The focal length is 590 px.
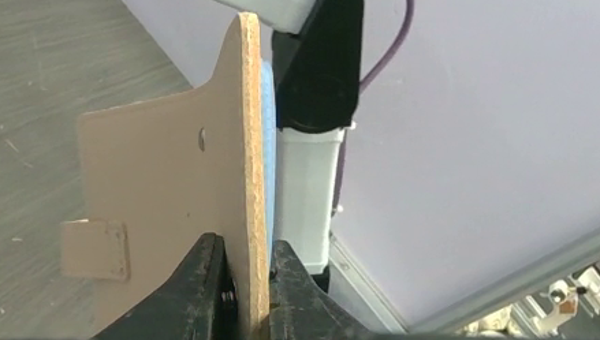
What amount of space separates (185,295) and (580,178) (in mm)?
836

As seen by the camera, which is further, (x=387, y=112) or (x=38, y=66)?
(x=387, y=112)

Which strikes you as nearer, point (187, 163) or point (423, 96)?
point (187, 163)

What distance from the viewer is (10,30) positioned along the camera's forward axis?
0.700 metres

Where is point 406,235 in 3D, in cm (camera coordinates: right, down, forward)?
(16.4, 10.2, 93.7)

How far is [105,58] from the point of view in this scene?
81.3cm

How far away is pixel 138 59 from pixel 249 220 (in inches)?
32.18

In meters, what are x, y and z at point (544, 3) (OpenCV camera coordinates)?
(0.310, -0.212, 0.780)

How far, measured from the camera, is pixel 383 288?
3.208 ft

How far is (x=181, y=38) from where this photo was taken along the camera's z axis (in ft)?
3.076

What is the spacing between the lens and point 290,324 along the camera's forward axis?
88mm

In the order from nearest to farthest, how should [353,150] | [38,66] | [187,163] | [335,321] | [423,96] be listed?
[335,321]
[187,163]
[38,66]
[423,96]
[353,150]

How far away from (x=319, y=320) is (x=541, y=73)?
0.798m

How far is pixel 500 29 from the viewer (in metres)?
0.805

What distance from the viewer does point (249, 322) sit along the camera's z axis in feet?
0.355

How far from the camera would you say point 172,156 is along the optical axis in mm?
164

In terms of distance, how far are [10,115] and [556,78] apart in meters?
0.681

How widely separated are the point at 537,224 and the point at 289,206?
491 millimetres

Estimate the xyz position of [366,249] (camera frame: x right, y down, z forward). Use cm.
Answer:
(10.6, 12.8, 96.5)

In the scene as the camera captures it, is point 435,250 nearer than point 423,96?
No

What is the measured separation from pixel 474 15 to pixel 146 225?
725 mm

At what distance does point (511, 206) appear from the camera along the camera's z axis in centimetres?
87.5

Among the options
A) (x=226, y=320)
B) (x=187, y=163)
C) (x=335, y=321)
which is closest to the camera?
(x=335, y=321)
